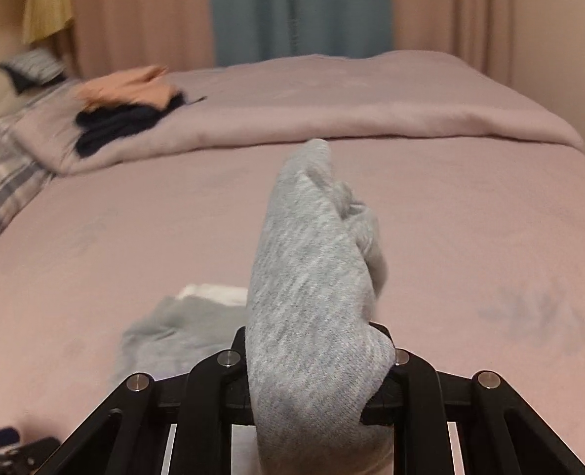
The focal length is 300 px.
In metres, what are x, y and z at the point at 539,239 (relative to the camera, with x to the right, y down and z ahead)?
(0.354, 0.008, 0.334)

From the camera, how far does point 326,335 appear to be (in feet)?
0.243

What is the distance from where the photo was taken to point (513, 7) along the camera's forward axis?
88.8 cm

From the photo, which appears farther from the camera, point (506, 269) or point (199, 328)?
point (506, 269)

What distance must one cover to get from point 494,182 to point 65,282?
2.453 ft

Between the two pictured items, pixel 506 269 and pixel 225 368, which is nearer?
pixel 225 368

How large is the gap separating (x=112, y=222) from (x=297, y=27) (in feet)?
3.742

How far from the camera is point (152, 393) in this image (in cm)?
6.9

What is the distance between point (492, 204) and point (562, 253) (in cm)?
14.5

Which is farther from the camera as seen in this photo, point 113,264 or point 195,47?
point 195,47

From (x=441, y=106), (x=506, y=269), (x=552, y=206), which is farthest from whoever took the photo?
(x=441, y=106)

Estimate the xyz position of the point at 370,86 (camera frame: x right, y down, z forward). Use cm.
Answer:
(22.0, -43.6, 78.6)

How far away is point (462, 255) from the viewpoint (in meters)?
0.341

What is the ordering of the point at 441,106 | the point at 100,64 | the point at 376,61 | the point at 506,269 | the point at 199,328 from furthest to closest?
1. the point at 100,64
2. the point at 376,61
3. the point at 441,106
4. the point at 506,269
5. the point at 199,328

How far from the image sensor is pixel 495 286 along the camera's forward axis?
11.58 inches

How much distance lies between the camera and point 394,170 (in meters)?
0.522

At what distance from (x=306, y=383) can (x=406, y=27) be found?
150.0 centimetres

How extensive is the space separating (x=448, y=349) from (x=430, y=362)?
25mm

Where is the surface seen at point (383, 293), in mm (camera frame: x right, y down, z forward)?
(98, 61, 318)

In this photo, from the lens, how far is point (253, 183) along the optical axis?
534 mm

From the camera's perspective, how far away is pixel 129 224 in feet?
1.578

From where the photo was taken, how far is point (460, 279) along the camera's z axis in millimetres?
312

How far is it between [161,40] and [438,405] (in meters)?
1.613
